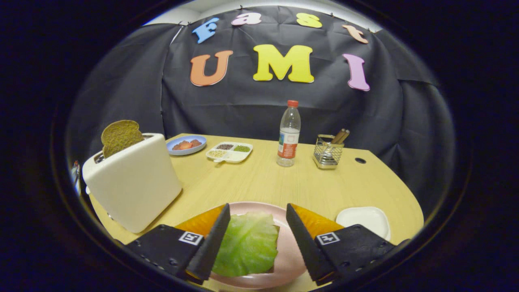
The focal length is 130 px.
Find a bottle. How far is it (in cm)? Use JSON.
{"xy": [290, 121], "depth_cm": 37.2}
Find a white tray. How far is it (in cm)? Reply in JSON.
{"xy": [233, 156], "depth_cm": 45.0}
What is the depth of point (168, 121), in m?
0.796
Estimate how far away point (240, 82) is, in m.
0.692
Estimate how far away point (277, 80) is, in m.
0.666
